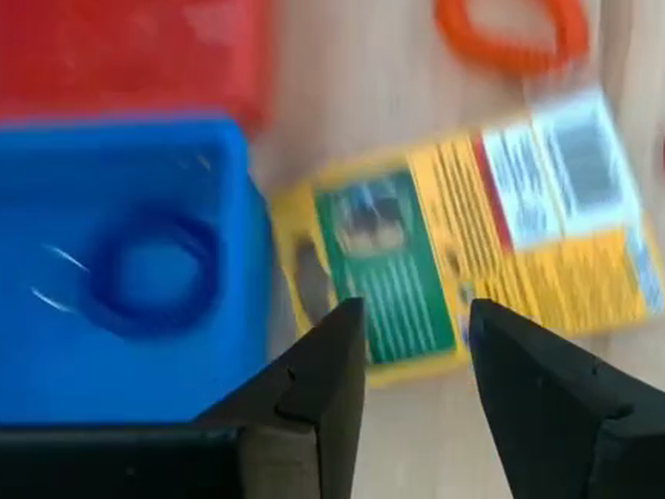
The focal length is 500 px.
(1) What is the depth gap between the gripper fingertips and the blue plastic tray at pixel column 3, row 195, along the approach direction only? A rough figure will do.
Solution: 7 cm
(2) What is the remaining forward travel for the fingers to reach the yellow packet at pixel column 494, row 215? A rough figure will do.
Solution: 5 cm
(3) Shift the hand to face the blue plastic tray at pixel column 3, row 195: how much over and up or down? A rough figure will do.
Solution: left: 14 cm, then up: 1 cm
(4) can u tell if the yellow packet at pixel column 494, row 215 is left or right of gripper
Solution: right
